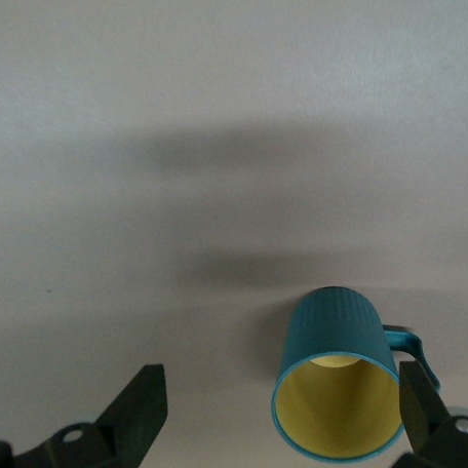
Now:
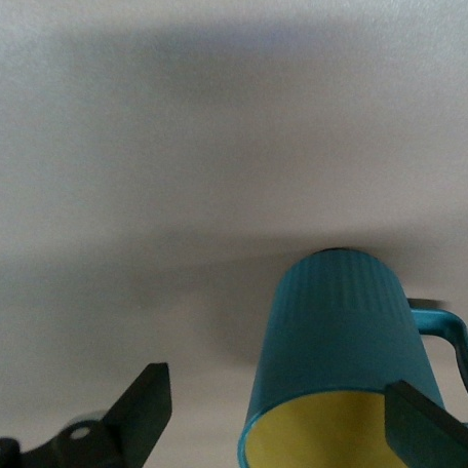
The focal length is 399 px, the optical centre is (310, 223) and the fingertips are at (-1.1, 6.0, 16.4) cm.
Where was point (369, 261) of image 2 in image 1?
[356, 295]
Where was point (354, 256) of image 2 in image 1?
[345, 291]
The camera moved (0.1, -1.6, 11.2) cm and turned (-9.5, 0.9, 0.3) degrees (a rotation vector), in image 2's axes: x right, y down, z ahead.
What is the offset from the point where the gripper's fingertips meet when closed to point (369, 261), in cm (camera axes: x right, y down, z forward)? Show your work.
Same point in image 1: (356, 295)
Lens distortion: small
Corrected for the turn = (356, 295) rotated by (9.5, -0.9, -0.3) degrees = (349, 228)
Disparity in y = 228 - 261 = -33 px
Pixels from centre = 228 - 223 = 5 px
Depth = (focal length · move down - pixels from centre · move ahead) / disparity = (399 · (-1.6) - 5 · 11.2) / (-33) = (-638.4 - 56) / (-33) = -694.4 / (-33) = 21.0 cm
Right of the camera = (x - centre x) · depth / focal length = (369 - 310) · 21.0 / 399 = 3.1 cm
Down from the camera = (y - centre y) · depth / focal length = (261 - 223) · 21.0 / 399 = 2.0 cm
Offset = (right, down, depth) - fingertips = (3.1, 2.0, 21.0) - (-1.1, 6.0, 16.4) = (4.2, -4.0, 4.6) cm
Between the fingers? no
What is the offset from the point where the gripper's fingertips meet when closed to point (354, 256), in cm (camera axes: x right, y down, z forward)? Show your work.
Same point in image 1: (345, 291)
Lens distortion: small
Corrected for the turn = (345, 291) rotated by (9.5, -0.9, -0.3) degrees = (338, 224)
Disparity in y = 224 - 256 = -32 px
Pixels from centre = 224 - 223 = 1 px
Depth = (focal length · move down - pixels from centre · move ahead) / disparity = (399 · (-1.6) - 1 · 11.2) / (-32) = (-638.4 - 11.2) / (-32) = -649.6 / (-32) = 20.3 cm
Right of the camera = (x - centre x) · depth / focal length = (354 - 310) · 20.3 / 399 = 2.2 cm
Down from the camera = (y - centre y) · depth / focal length = (256 - 223) · 20.3 / 399 = 1.7 cm
Offset = (right, down, depth) - fingertips = (2.2, 1.7, 20.3) - (-1.1, 6.0, 16.4) = (3.3, -4.3, 3.9) cm
Between the fingers? no
